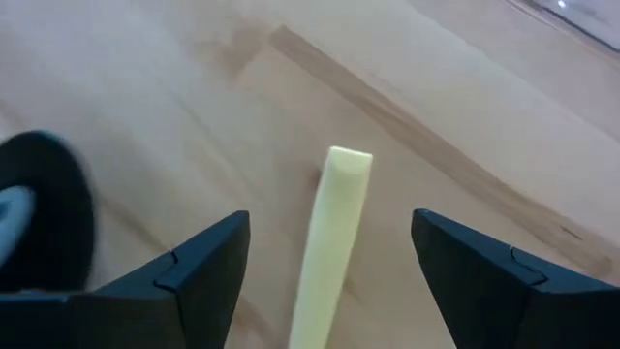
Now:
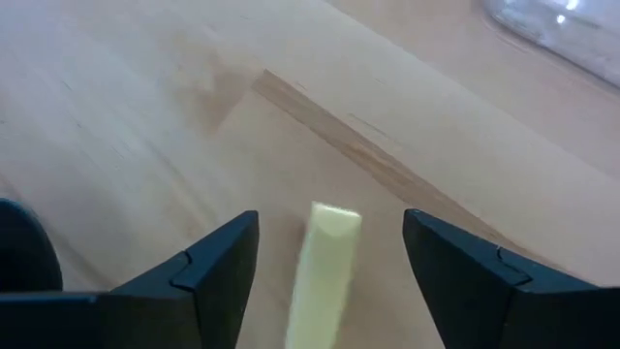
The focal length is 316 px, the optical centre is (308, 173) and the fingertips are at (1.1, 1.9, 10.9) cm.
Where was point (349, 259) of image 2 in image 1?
[361, 198]
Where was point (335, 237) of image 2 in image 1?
[350, 176]
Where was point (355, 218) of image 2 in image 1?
[367, 159]
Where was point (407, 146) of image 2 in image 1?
[419, 103]
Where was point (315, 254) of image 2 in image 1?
[328, 194]
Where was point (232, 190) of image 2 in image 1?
[251, 137]
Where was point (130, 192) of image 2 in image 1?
[155, 142]
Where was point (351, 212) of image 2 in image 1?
[363, 153]
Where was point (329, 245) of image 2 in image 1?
[343, 183]
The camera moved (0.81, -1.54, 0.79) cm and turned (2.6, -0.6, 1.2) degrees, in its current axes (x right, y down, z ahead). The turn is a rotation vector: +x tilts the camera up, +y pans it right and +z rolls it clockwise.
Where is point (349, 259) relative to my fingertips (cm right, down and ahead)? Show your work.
In image 1: (361, 198)
Lens distortion: small
Corrected for the turn = (361, 198) rotated by (-2.6, 0.6, -1.2) degrees = (365, 211)
Disparity in y = 211 − 259 = -48 px
Pixels from centre = 211 − 173 = 38 px
Depth = (focal length × move down − pixels from centre × move ahead) ÷ disparity = (316 × (-1.54) − 38 × 0.79) ÷ (-48) = (-486.64 − 30.02) ÷ (-48) = -516.66 ÷ (-48) = 10.8 cm
Right of the camera = (x − centre x) × depth ÷ focal length = (349 − 308) × 10.8 ÷ 316 = 1.4 cm
Down from the camera = (y − centre y) × depth ÷ focal length = (259 − 173) × 10.8 ÷ 316 = 2.9 cm
Offset = (right, down, depth) − fingertips = (1.4, 2.9, 10.8) − (1.1, 1.9, 10.9) = (0.3, 1.0, -0.1) cm
Between the fingers? yes
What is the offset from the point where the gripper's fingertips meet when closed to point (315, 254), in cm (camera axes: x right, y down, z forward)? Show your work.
In image 1: (328, 194)
Lens distortion: small
Corrected for the turn = (328, 194) rotated by (-2.6, 0.6, -1.2) degrees = (332, 208)
Disparity in y = 208 − 254 = -46 px
Pixels from centre = 208 − 173 = 35 px
Depth = (focal length × move down − pixels from centre × move ahead) ÷ disparity = (316 × (-1.54) − 35 × 0.79) ÷ (-46) = (-486.64 − 27.65) ÷ (-46) = -514.29 ÷ (-46) = 11.2 cm
Right of the camera = (x − centre x) × depth ÷ focal length = (315 − 308) × 11.2 ÷ 316 = 0.2 cm
Down from the camera = (y − centre y) × depth ÷ focal length = (254 − 173) × 11.2 ÷ 316 = 2.9 cm
Offset = (right, down, depth) − fingertips = (0.2, 2.9, 11.2) − (1.1, 1.9, 10.9) = (-0.9, 1.0, 0.3) cm
Between the fingers? maybe
